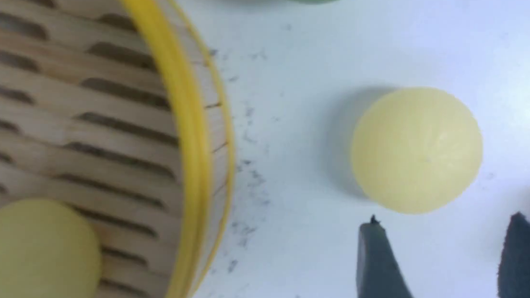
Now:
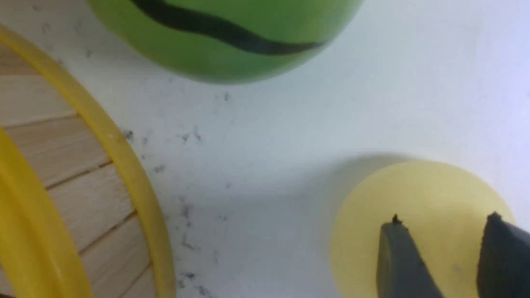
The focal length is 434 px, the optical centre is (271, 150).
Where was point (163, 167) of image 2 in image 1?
[235, 78]
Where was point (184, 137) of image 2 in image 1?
[253, 57]
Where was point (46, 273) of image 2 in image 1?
[190, 105]
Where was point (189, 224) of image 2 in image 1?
[250, 122]
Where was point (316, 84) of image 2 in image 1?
[353, 24]
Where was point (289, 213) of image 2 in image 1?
[325, 119]
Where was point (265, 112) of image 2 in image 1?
[314, 42]
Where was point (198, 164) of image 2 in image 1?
[261, 78]
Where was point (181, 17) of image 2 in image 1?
out of view
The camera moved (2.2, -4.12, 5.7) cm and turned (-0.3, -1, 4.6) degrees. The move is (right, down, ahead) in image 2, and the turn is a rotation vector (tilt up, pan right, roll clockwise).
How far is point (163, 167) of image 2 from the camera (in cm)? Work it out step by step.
Match in image 1: (235, 78)
Lens distortion: small
With the camera's turn undone = (235, 78) rotated by (0.3, 1, -4.6) degrees = (237, 79)
Parallax in y = 79 - 167 = -88 px
Pixels from centre = 79 - 150 = -71 px
Depth = (focal length * move down - pixels from centre * move ahead) / parallax = (434 * (-4.12) - (-71) * 5.7) / (-88) = (-1788.08 - (-404.7)) / (-88) = -1383.38 / (-88) = 15.7 cm
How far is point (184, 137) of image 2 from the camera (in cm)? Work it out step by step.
Match in image 1: (253, 57)
Lens distortion: small
With the camera's turn undone = (253, 57) rotated by (0.3, 1, -4.6) degrees = (253, 56)
Parallax in y = 56 - 137 = -81 px
Pixels from centre = 56 - 150 = -94 px
Depth = (focal length * move down - pixels from centre * move ahead) / parallax = (434 * (-4.12) - (-94) * 5.7) / (-81) = (-1788.08 - (-535.8)) / (-81) = -1252.28 / (-81) = 15.5 cm
